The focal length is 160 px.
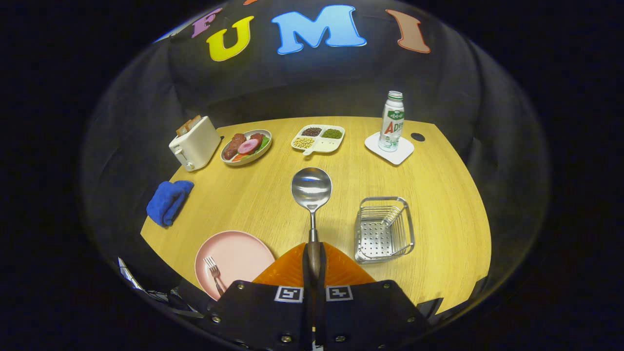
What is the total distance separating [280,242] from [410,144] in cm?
47.7

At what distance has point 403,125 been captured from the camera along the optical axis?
1.767ft

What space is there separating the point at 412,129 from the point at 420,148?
160 mm

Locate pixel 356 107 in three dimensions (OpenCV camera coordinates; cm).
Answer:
(17.0, -35.7, 59.1)

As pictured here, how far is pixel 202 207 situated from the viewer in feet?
1.17

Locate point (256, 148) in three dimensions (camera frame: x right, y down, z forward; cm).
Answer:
(-19.6, -12.4, 48.7)

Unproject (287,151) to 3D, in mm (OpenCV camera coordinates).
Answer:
(-90, -108, 486)

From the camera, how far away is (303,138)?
1.634 ft

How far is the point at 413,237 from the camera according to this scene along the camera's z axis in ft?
0.53

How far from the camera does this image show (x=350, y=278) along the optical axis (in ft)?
0.26

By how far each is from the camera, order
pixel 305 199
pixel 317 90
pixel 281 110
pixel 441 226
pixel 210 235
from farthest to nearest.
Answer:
pixel 281 110 > pixel 317 90 > pixel 210 235 > pixel 441 226 > pixel 305 199

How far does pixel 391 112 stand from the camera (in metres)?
0.34

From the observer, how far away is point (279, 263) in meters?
0.10

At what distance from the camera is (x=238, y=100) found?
0.64 m

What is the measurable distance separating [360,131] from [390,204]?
345 mm

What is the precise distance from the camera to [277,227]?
29.6 centimetres

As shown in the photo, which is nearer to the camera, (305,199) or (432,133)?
(305,199)

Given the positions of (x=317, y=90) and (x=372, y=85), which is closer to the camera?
(x=372, y=85)

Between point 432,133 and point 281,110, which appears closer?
point 432,133

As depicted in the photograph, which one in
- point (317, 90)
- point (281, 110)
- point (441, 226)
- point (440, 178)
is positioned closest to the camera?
point (441, 226)

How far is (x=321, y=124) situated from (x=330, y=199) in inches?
15.94

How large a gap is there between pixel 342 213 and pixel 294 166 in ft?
0.67

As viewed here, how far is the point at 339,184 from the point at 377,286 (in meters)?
0.30
